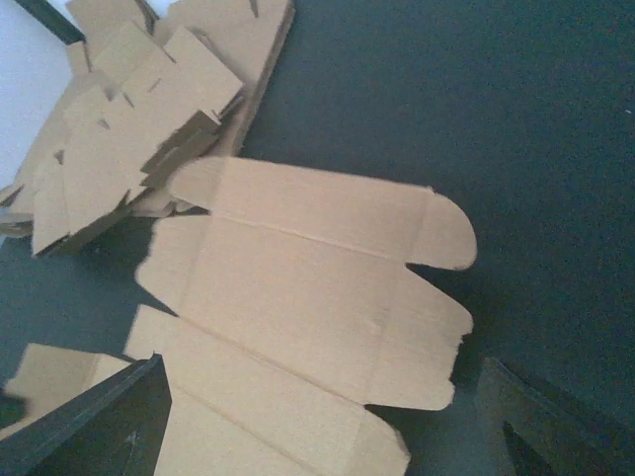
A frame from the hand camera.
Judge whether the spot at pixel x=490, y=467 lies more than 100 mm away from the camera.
Yes.
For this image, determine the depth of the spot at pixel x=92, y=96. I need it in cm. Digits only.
65.2
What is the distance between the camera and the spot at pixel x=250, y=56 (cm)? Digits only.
50.1
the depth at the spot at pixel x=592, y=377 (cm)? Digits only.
21.6
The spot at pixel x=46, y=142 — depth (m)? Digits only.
0.707
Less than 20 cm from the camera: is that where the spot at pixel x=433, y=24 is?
No.
